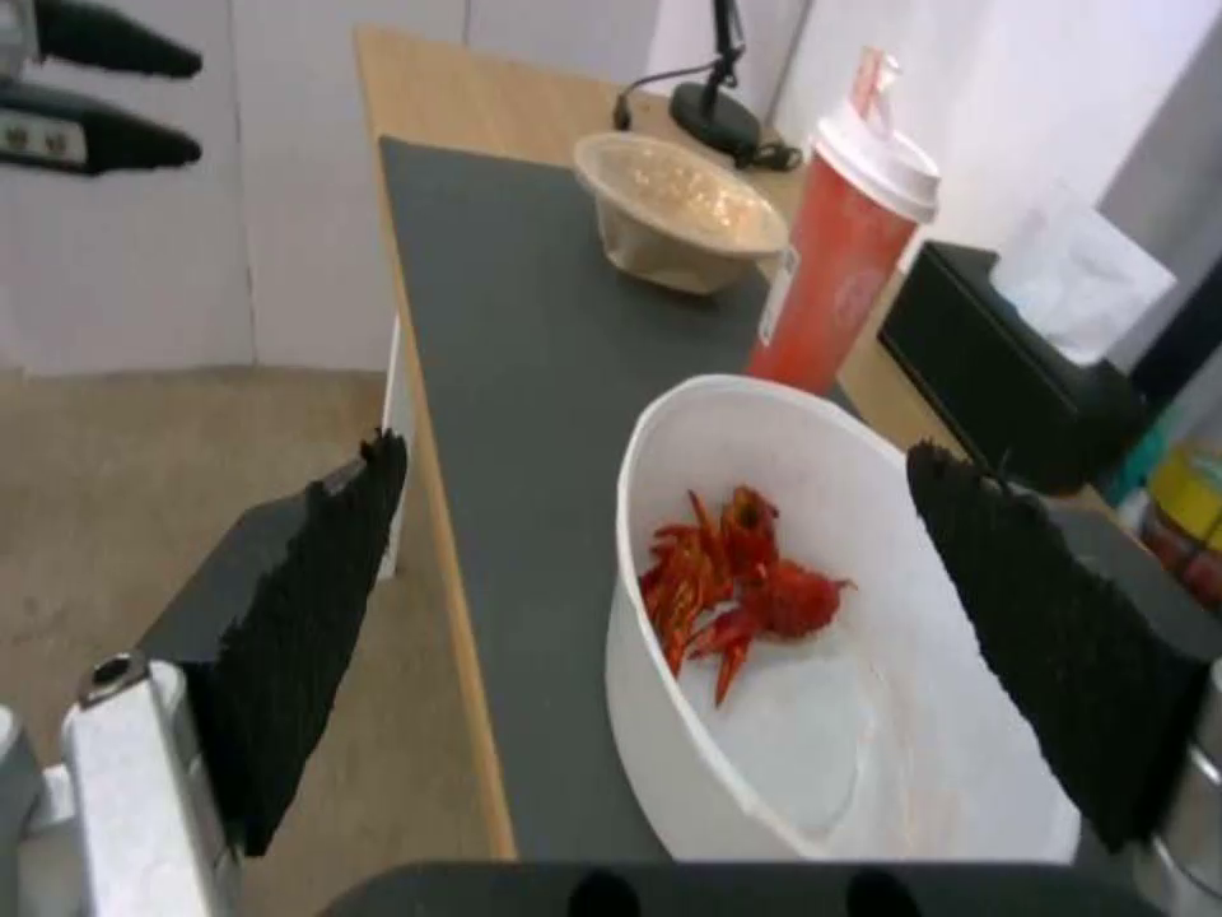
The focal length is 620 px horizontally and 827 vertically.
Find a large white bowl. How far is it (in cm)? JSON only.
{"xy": [867, 740], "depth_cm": 35.3}
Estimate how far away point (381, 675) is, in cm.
109.6
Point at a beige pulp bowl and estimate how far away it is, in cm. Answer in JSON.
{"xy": [698, 250], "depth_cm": 54.0}
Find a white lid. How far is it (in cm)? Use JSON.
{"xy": [889, 167], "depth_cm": 36.1}
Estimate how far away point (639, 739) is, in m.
0.276
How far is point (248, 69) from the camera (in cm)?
112.8
